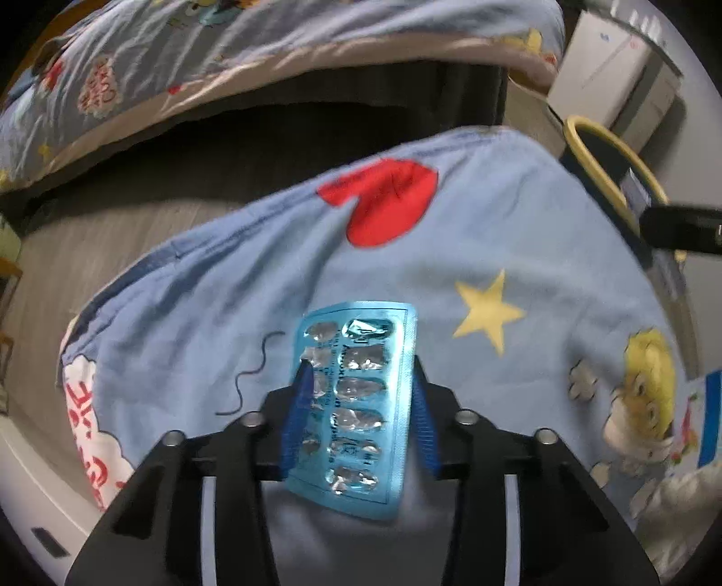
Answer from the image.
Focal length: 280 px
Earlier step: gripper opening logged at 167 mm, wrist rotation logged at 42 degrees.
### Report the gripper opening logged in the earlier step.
The gripper opening was logged at 167 mm.

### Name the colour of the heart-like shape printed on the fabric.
The heart-like shape is red.

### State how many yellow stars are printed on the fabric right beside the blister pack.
One star.

### Which object has the greater depth, the blue cartoon quilt seen at (474,253) or the surface at (280,69)? Answer in a sentence.
Looking at the blue cartoon quilt seen at (474,253) and the surface at (280,69), the one further back is the surface at (280,69).

### Which has the lower depth value, the blue blister pack seen at (357,406) or the surface at (465,363)? Answer in a sentence.
From the camera's viewpoint, the closer of the blue blister pack seen at (357,406) and the surface at (465,363) is the blue blister pack seen at (357,406).

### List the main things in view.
A blister pack between the gripper's fingers, blue cartoon-print bedding, a bin with a yellow rim and a white box-like object in the background.

### is the surface at (123,315) further away than 24 cm from cam
no

